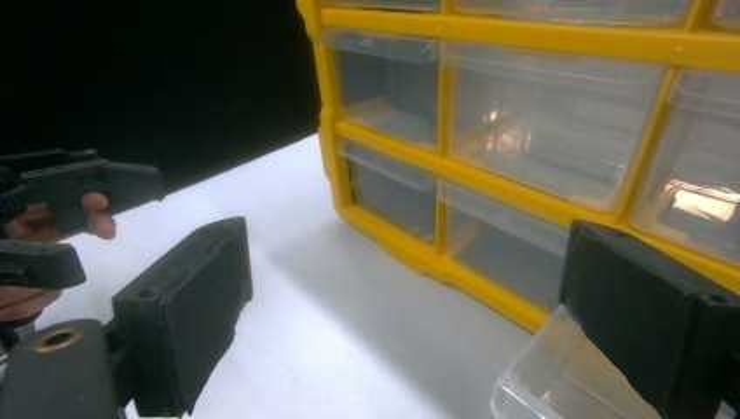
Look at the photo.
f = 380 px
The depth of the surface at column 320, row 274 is 14 inches.
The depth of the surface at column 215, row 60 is 19 inches.
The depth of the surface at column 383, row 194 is 14 inches.
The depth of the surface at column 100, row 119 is 17 inches.
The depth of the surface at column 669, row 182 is 7 inches.
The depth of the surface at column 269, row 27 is 20 inches.
